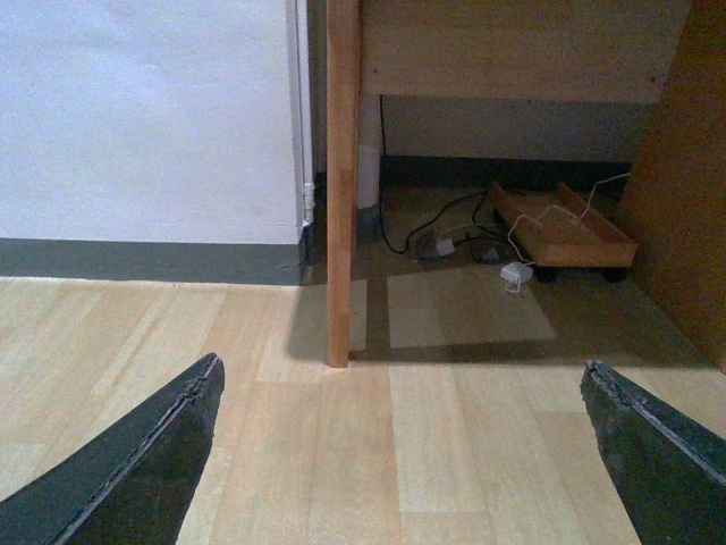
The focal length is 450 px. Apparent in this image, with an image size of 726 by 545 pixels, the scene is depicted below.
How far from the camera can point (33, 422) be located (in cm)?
72.1

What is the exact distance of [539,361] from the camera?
880 mm

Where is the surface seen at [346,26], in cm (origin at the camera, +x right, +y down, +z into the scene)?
(-2.1, -33.0, 58.8)

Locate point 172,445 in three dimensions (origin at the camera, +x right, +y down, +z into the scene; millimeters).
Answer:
(-33, 29, 78)

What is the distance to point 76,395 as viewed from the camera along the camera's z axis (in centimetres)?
77.3

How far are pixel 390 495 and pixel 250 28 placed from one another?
0.817 m

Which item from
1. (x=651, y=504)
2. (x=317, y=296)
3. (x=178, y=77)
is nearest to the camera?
(x=651, y=504)

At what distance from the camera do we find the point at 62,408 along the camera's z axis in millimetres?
748

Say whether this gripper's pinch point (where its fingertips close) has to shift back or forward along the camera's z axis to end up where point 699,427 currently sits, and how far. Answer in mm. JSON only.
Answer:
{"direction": "back", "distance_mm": 26}

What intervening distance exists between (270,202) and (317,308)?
25.1cm

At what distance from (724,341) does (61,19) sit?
135.8 cm

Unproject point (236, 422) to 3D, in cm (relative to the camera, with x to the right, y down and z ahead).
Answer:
(-20.4, 23.3, 73.2)

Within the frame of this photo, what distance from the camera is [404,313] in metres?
1.003

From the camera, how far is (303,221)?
3.394ft

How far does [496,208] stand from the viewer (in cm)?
144.0

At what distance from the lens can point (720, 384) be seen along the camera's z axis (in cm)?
83.1

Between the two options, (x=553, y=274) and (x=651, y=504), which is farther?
(x=553, y=274)

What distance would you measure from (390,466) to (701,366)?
66.0cm

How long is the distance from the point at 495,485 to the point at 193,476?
64.9 cm

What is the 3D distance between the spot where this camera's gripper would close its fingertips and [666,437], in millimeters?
50

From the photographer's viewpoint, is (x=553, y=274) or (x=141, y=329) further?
(x=553, y=274)

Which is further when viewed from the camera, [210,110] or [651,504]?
[210,110]

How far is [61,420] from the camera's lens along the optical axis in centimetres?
72.4

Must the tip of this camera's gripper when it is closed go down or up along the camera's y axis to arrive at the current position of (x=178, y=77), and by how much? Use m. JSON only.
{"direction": "up", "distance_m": 0.401}

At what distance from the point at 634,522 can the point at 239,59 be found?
3.036 ft

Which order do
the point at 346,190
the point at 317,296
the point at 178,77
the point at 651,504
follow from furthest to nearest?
the point at 317,296 → the point at 178,77 → the point at 346,190 → the point at 651,504

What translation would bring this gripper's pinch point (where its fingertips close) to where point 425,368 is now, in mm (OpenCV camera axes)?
(111, 147, 754)
